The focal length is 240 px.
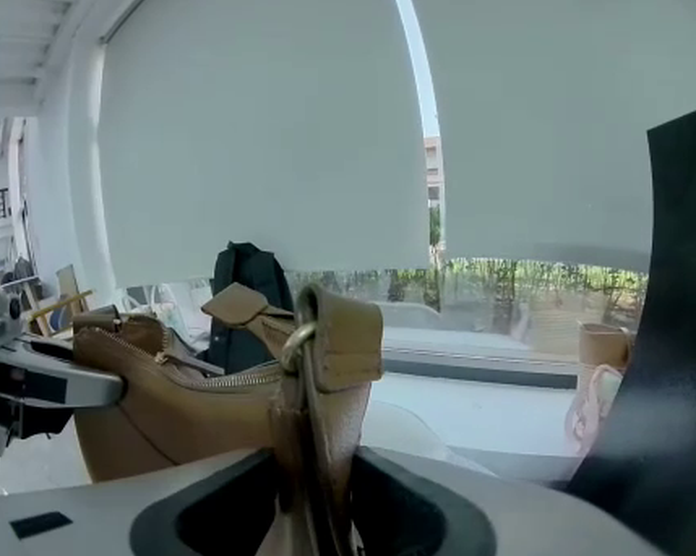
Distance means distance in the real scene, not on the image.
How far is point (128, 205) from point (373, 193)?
4.020 ft

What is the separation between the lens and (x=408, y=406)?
635 mm

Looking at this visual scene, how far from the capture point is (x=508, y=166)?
541 millimetres

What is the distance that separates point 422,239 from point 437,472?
0.67m

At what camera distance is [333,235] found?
748 mm

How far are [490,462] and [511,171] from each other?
0.69 metres

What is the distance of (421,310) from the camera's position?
3.823 feet

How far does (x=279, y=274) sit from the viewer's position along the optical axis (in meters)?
0.75

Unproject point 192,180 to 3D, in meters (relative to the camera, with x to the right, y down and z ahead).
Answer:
(-0.596, -0.408, 0.850)

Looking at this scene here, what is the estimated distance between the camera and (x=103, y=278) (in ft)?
3.55

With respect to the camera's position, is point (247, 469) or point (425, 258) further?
point (425, 258)

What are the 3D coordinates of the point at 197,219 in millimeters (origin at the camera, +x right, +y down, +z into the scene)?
(-587, -252, 875)

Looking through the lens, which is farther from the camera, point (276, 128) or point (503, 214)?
point (276, 128)

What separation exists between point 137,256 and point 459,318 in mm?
1658

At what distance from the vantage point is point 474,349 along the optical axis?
86.0cm

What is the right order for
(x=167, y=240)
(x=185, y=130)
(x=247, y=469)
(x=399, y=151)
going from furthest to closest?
(x=167, y=240), (x=185, y=130), (x=399, y=151), (x=247, y=469)

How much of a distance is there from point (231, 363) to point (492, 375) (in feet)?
2.85

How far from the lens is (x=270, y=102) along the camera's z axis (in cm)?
71.6

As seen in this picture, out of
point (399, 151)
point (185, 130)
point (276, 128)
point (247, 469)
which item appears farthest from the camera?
point (185, 130)

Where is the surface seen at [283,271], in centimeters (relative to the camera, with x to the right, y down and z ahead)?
(-20.7, -2.4, 77.3)

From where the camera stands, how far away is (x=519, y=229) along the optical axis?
1.829 feet

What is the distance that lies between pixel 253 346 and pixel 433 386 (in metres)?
0.59
